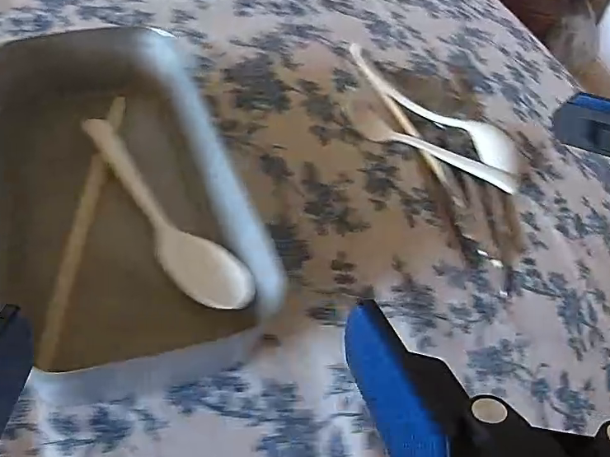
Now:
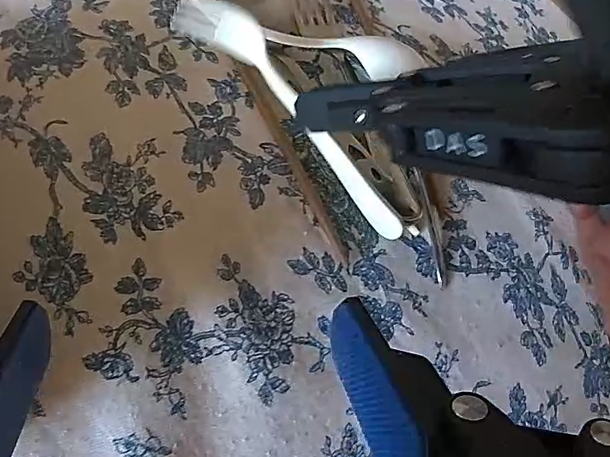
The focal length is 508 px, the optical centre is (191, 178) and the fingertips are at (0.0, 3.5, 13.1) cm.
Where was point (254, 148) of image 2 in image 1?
[409, 190]
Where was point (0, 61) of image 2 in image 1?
[223, 91]
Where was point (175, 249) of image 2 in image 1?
[364, 246]
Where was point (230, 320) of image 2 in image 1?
[399, 296]
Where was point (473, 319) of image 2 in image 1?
[537, 322]
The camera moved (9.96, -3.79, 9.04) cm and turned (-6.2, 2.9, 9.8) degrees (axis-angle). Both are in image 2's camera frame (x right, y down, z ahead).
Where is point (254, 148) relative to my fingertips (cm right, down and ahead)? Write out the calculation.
In image 1: (409, 190)
Lens distortion: too large to triangulate
Depth ~ 24.5 cm
Right of the camera = (x - centre x) * depth / focal length = (254 - 191) * 24.5 / 508 = 3.0 cm
Down from the camera = (y - centre y) * depth / focal length = (148 - 178) * 24.5 / 508 = -1.4 cm
Offset = (right, down, depth) - fingertips = (3.0, -1.4, 24.5) - (0.0, 3.5, 13.1) = (3.0, -4.9, 11.4) cm
Between the fingers? no
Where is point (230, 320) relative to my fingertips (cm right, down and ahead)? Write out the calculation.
In image 1: (399, 296)
Lens distortion: too large to triangulate
Depth ~ 19.5 cm
Right of the camera = (x - centre x) * depth / focal length = (230 - 191) * 19.5 / 508 = 1.5 cm
Down from the camera = (y - centre y) * depth / focal length = (320 - 178) * 19.5 / 508 = 5.5 cm
Offset = (right, down, depth) - fingertips = (1.5, 5.5, 19.5) - (0.0, 3.5, 13.1) = (1.5, 2.0, 6.4) cm
Between the fingers? no
